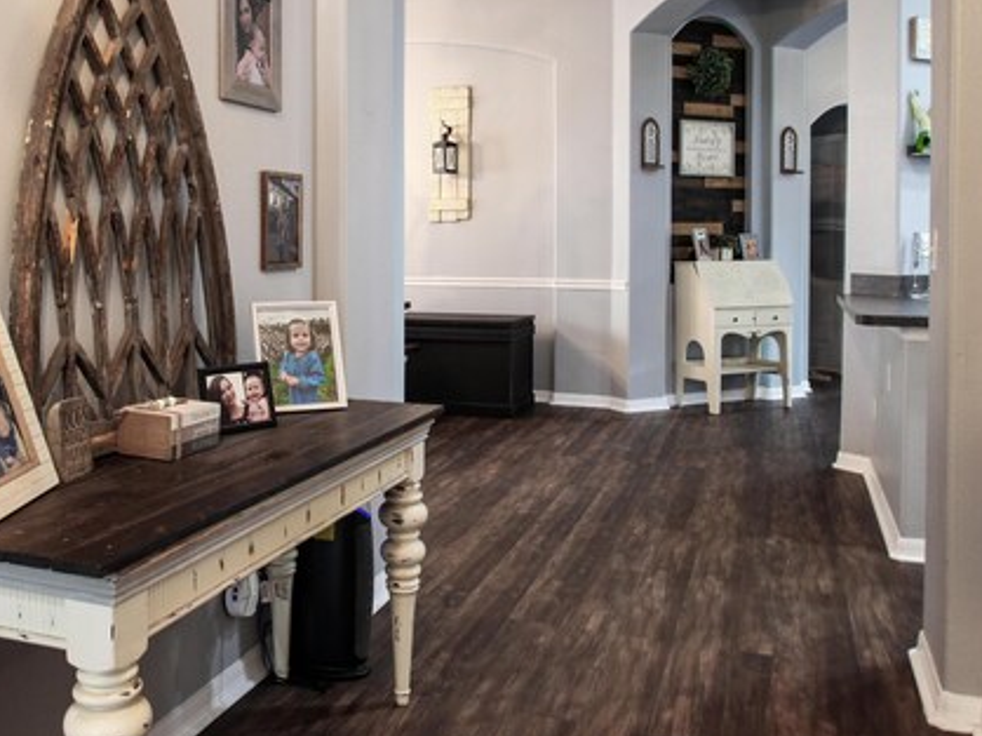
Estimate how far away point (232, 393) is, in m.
2.068
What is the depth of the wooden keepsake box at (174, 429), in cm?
178.2
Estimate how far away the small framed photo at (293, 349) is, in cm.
230.1
